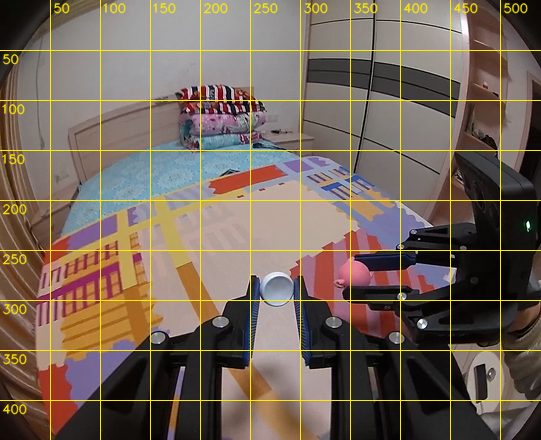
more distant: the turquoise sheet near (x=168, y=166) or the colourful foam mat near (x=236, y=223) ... The turquoise sheet
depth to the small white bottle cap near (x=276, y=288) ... 5.0 inches
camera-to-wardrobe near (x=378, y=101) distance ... 55.5 inches
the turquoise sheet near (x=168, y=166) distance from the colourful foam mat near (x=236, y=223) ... 44.7 inches
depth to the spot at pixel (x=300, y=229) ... 13.5 inches
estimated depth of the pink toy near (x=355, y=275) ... 6.2 inches
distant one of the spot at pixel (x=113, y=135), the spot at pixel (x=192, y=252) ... The spot at pixel (x=113, y=135)
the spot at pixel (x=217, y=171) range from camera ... 44.2 inches
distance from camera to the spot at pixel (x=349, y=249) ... 12.4 inches
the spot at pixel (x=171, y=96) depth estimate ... 52.5 inches
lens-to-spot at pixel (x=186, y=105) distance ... 47.1 inches
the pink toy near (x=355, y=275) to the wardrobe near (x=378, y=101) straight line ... 75.5 inches
